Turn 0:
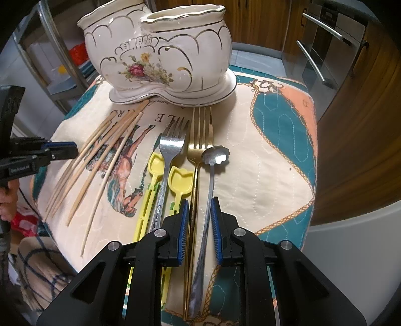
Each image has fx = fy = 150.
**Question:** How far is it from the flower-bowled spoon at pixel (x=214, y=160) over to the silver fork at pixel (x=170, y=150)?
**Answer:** Close to 43 millimeters.

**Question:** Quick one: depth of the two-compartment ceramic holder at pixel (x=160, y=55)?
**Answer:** Close to 107 millimeters.

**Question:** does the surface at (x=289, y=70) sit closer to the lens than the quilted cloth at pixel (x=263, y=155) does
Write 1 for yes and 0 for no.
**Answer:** 0

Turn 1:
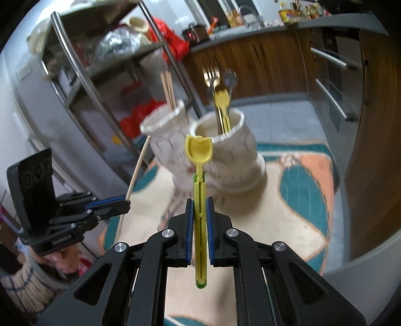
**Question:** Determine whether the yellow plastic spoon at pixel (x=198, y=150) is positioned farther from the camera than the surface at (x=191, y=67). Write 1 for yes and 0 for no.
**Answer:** 0

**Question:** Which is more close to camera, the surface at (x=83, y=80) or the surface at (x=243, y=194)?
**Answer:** I'd say the surface at (x=243, y=194).

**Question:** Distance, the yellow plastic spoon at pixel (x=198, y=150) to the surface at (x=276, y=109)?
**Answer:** That's roughly 1479 millimeters.

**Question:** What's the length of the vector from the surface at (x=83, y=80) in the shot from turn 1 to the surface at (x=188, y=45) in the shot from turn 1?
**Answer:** Roughly 1179 millimeters in a straight line.

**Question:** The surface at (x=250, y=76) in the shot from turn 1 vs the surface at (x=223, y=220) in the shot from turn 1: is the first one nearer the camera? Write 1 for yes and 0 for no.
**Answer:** 0

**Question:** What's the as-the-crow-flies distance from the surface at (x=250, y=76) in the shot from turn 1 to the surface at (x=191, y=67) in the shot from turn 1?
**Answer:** About 628 millimeters, straight-line.

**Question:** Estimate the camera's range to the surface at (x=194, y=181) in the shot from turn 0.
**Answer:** Approximately 139 millimeters.

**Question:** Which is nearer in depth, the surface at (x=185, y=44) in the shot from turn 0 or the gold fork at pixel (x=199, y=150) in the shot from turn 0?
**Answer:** It looks like the surface at (x=185, y=44) in the shot from turn 0 is nearer.

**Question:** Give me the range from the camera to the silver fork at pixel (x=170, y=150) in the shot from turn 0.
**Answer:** The silver fork at pixel (x=170, y=150) in the shot from turn 0 sits about 146 millimeters away.

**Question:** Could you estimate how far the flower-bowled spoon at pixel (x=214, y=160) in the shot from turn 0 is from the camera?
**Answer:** It's roughly 143 millimeters from the lens.

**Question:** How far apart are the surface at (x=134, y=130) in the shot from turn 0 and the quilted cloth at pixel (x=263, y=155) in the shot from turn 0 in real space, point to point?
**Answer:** I'd say 153 millimeters.

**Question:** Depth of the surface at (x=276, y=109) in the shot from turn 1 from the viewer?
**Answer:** That's 1296 millimeters.

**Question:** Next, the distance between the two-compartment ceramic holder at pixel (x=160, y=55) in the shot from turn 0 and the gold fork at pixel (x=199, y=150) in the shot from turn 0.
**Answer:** The distance is about 98 millimeters.

